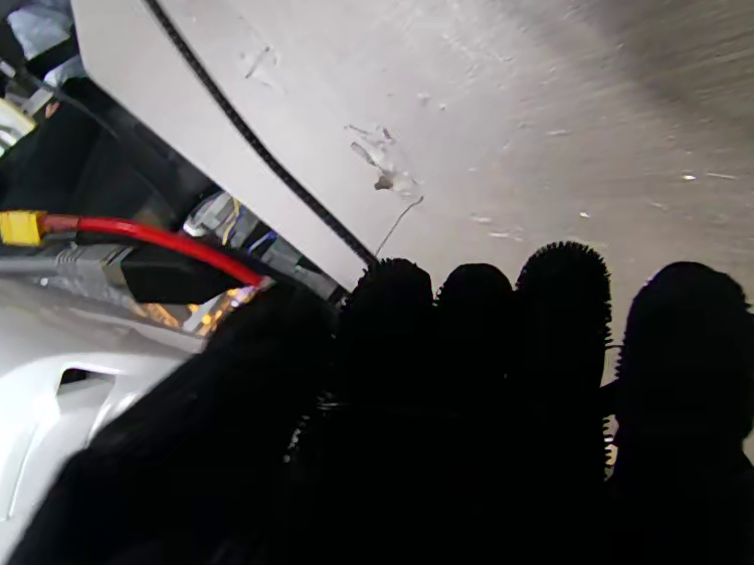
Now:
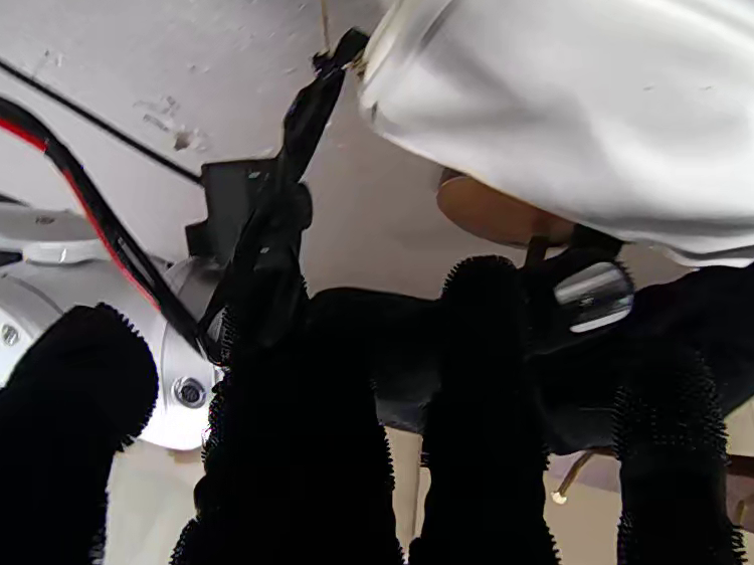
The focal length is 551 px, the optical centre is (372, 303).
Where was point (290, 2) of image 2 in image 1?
[601, 40]
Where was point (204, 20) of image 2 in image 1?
[461, 43]
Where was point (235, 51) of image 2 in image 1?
[488, 93]
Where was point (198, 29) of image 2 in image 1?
[449, 54]
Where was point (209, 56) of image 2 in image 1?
[451, 92]
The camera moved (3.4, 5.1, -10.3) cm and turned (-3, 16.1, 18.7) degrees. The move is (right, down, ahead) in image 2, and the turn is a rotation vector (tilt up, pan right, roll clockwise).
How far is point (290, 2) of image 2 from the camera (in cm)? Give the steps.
In image 1: (601, 40)
Lens distortion: small
Without the rotation = (601, 40) rotated by (3, -16.1, -18.7) degrees = (345, -15)
Parallax in x = 345 − 290 = 55 px
Pixels from centre = 345 − 372 = -27 px
Depth = (focal length × move right − pixels from centre × move ahead) / parallax = (551 × 3.4 − (-27) × (-10.3)) / 55 = (1873.4 − 278.1) / 55 = 1595.3 / 55 = 29.0 cm
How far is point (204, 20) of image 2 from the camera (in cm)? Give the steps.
In image 1: (461, 43)
Lens distortion: small
Without the rotation = (461, 43) rotated by (3, -16.1, -18.7) degrees = (211, 13)
Parallax in x = 211 − 204 = 7 px, too small to triangulate
Depth by eye ≈ 31.8 cm
